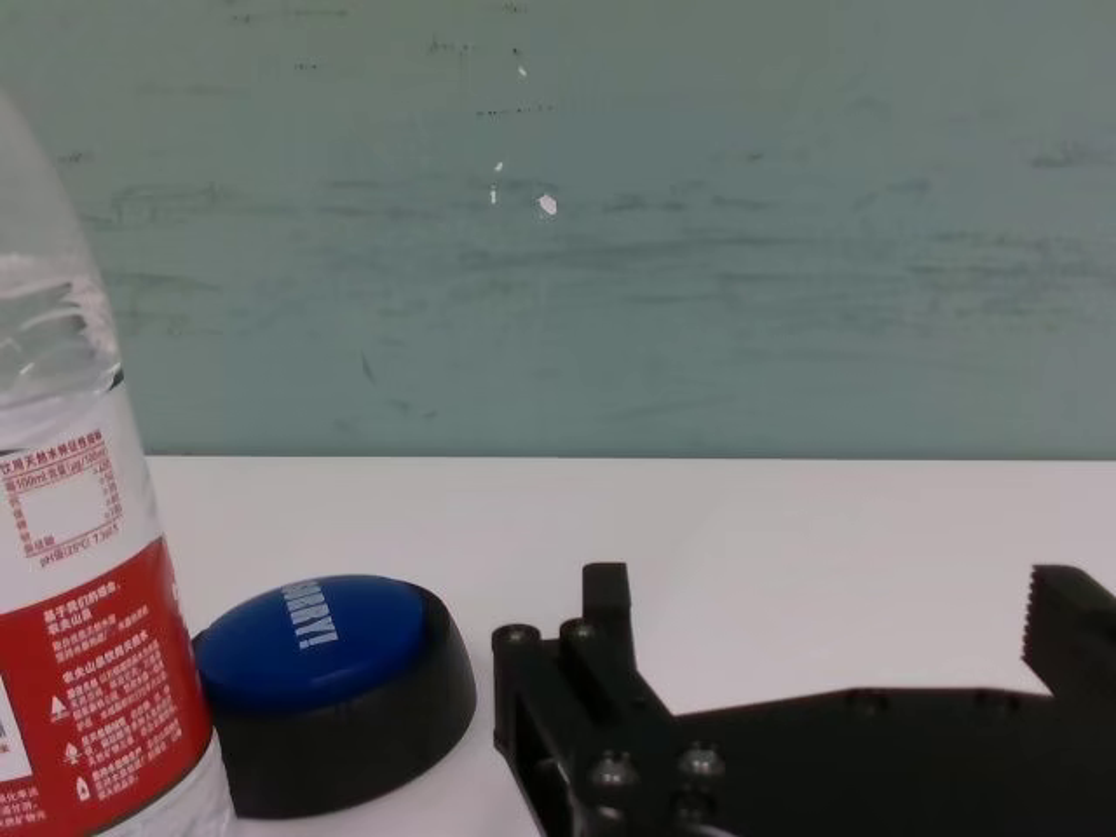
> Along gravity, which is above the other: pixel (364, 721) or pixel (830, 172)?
Pixel (830, 172)
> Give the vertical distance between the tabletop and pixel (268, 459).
~0.000 m
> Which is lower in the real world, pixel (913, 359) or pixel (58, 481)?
Pixel (913, 359)
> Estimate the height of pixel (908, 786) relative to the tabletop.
~0.111 m
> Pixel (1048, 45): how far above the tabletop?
~0.170 m
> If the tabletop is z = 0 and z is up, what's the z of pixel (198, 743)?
~0.044 m
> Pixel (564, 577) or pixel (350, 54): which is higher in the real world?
Pixel (350, 54)
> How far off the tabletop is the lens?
~0.184 m
